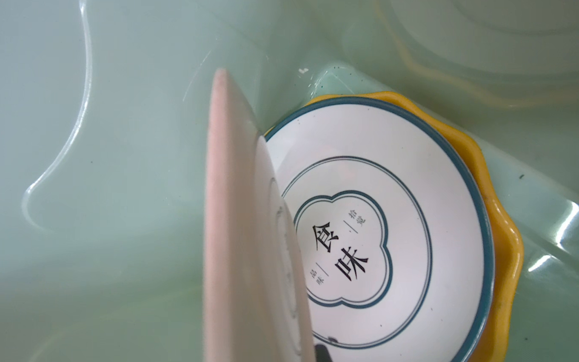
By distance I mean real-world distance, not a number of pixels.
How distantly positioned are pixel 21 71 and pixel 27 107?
1.5 centimetres

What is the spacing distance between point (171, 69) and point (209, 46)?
24mm

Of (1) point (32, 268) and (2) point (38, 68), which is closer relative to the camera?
(2) point (38, 68)

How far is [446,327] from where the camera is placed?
0.463 ft

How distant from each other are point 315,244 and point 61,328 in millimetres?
158

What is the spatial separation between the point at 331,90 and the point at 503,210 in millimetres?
142

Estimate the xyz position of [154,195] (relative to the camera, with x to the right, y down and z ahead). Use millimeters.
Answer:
(-95, 10, 204)

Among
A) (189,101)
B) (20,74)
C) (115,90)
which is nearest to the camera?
(20,74)

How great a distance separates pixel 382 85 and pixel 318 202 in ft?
0.29

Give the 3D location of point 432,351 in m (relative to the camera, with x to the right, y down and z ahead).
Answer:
(0.075, 0.084, 0.144)

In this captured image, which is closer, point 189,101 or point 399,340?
point 399,340

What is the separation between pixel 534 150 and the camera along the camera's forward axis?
0.15 meters

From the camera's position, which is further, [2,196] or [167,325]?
[167,325]

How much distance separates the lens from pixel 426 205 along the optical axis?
15.8 centimetres

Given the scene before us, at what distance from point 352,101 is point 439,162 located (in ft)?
0.21

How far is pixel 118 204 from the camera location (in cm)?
19.1

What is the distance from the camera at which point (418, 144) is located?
159mm

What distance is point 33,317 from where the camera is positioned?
0.16m

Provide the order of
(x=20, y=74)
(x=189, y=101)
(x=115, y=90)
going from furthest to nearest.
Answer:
1. (x=189, y=101)
2. (x=115, y=90)
3. (x=20, y=74)

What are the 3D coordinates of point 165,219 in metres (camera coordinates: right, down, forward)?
(-0.095, 0.029, 0.222)

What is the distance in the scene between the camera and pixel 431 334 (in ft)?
0.48

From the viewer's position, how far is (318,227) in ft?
0.65

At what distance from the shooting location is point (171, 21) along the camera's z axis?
0.15 metres
